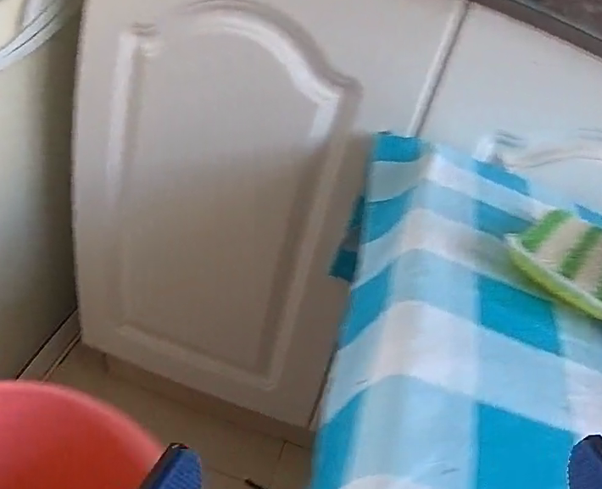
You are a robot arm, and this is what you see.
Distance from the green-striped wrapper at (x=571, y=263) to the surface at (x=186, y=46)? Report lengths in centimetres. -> Just about 43.0 centimetres.
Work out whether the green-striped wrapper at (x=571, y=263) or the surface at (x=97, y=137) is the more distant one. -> The surface at (x=97, y=137), I'd say.
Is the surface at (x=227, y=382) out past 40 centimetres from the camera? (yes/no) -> Yes.
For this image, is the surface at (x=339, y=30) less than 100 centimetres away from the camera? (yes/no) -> Yes.
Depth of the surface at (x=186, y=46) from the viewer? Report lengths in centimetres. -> It's roughly 51.8 centimetres from the lens.
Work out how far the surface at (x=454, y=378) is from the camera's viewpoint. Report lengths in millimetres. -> The depth is 227 millimetres.
